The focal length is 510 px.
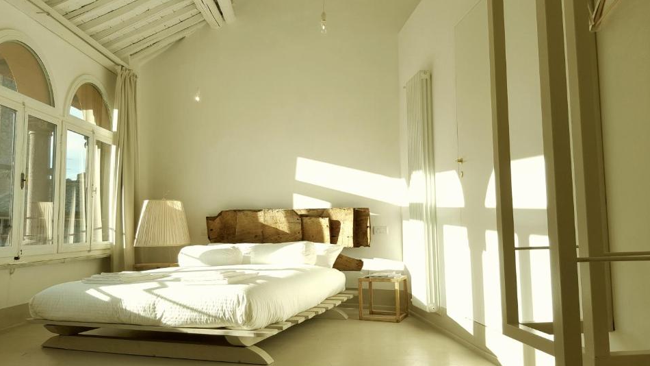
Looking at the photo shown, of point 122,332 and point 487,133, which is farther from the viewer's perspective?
point 122,332

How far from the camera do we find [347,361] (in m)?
3.49

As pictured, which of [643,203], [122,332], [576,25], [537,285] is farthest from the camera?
[122,332]

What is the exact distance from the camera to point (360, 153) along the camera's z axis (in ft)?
20.5

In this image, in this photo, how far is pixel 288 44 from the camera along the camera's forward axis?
259 inches

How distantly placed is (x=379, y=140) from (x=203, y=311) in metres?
3.52

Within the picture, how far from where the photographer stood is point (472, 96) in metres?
3.82

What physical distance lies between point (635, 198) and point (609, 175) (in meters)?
0.17

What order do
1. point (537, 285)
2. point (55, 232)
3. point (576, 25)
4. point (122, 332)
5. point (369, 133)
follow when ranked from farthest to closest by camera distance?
point (369, 133) > point (55, 232) > point (122, 332) > point (537, 285) > point (576, 25)

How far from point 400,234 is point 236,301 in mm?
3190

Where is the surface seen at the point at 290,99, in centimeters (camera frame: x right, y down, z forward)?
(-44, -105, 649)

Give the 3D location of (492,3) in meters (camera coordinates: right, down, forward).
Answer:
(0.53, -0.57, 1.62)

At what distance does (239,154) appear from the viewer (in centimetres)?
652

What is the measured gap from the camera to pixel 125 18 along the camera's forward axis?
224 inches

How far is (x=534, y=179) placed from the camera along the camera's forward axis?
9.46 feet

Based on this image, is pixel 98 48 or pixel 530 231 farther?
pixel 98 48

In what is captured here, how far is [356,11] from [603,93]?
15.4 ft

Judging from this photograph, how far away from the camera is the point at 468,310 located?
3.88 m

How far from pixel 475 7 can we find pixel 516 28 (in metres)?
0.73

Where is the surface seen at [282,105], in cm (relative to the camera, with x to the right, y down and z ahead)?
(-53, -98, 650)

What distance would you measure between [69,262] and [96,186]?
38.1 inches

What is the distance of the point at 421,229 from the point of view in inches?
194

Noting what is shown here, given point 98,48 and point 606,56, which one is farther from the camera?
point 98,48
